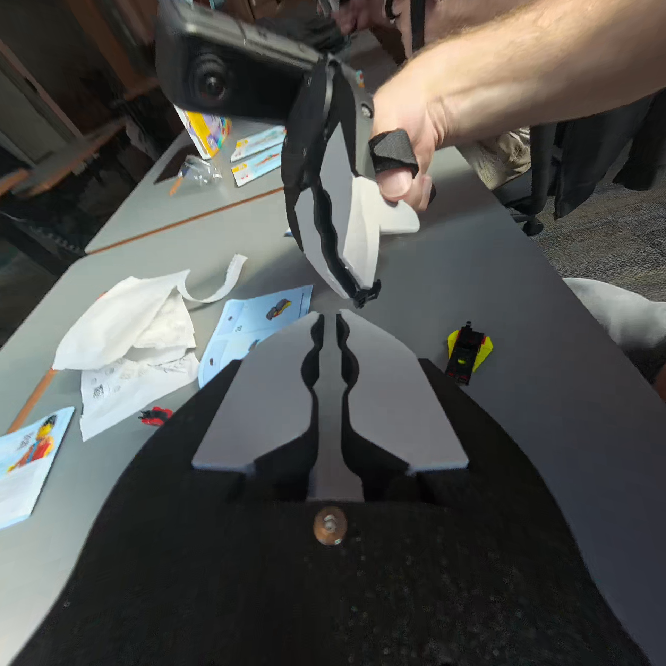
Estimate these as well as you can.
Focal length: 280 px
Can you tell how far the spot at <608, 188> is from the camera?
~126.3 cm
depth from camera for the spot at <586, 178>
~73.9 cm
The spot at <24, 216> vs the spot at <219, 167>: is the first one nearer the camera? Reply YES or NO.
NO
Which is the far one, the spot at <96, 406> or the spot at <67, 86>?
The spot at <67, 86>
